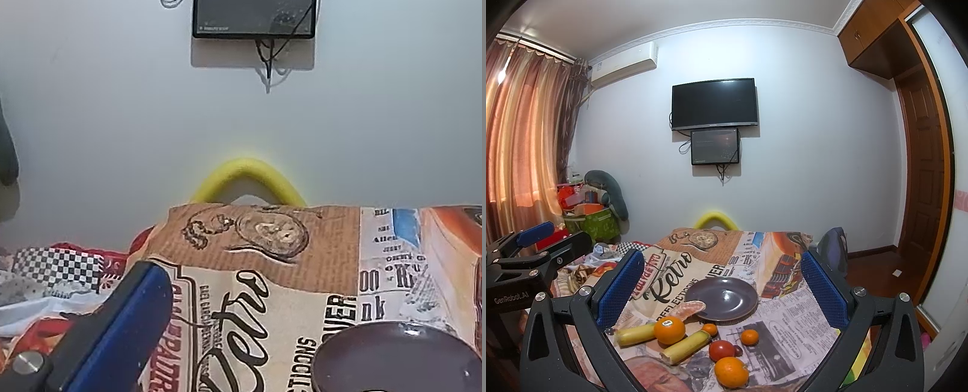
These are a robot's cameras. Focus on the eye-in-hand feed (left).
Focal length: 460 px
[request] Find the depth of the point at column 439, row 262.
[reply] 0.7 m
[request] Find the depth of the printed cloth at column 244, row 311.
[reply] 0.6 m
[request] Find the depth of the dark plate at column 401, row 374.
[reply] 0.5 m
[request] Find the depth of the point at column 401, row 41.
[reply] 1.4 m
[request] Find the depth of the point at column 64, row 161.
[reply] 1.6 m
